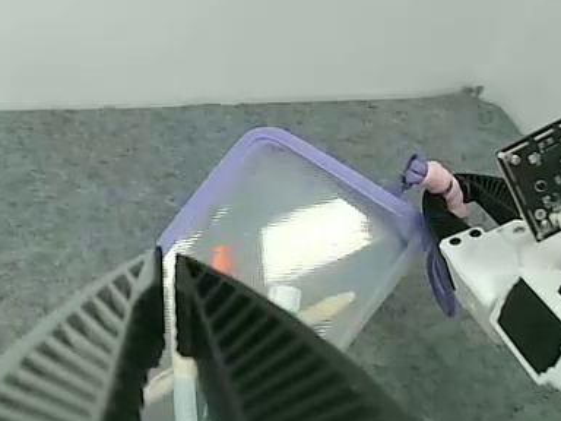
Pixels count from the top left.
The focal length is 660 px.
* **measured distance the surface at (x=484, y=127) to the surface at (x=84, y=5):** 490 mm
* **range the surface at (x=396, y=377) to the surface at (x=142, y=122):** 302 mm
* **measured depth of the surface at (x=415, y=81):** 775 mm
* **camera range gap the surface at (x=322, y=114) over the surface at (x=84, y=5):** 194 mm
